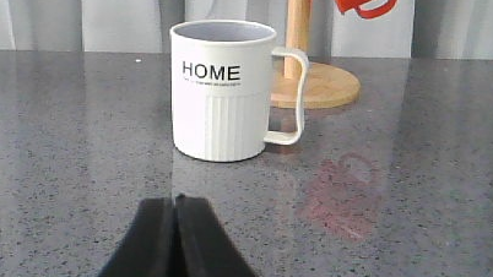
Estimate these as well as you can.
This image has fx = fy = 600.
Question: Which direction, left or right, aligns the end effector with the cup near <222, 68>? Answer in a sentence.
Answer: Relative to the gripper, the cup near <222, 68> is on the right.

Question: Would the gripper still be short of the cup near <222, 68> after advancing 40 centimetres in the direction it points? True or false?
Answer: false

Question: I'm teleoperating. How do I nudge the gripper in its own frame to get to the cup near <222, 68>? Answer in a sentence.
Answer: You'd move 3.2 centimetres to the right, 6.3 centimetres down and 31.9 centimetres forward.

